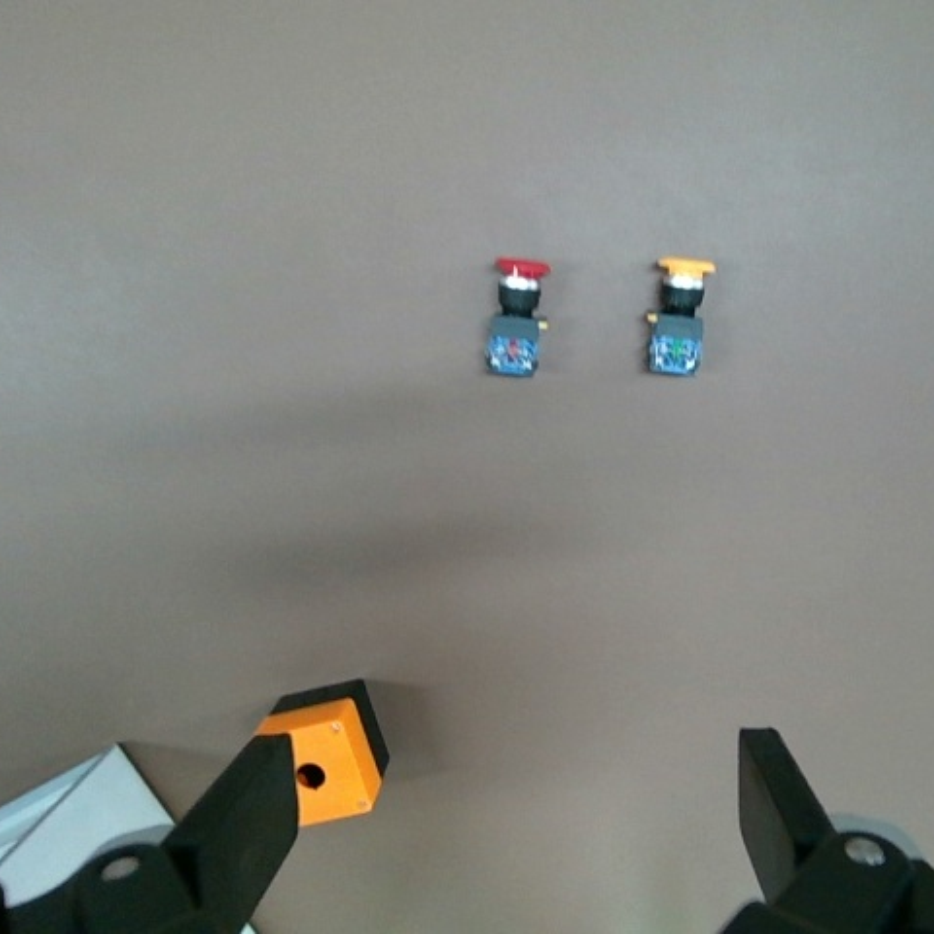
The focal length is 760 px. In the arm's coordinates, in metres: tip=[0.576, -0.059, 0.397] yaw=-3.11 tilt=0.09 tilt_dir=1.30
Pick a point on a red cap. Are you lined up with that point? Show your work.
Red cap: pixel (512, 267)
Spot straight below the gripper: (561, 442)
Gap right in the image ≈ -0.029 m
Gap up in the image ≈ 0.123 m
Image right, in the arm's axes = (cos(yaw), sin(yaw)) = (cos(-3.11), sin(-3.11)) = (-1.000, -0.032)
Image up, in the arm's axes = (-sin(yaw), cos(yaw)) = (0.032, -1.000)
Move = gap right × image right + gap up × image up = -0.029 × (-1.000, -0.032) + 0.123 × (0.032, -1.000) = (0.033, -0.122) m
Goal = tip + move = (0.576, -0.059) + (0.033, -0.122) = (0.609, -0.181) m
Length of the move = √(0.033² + (-0.122)²) = 0.126 m
Lined up (within 0.02 m)? 0.126 ≥ 0.02, so no
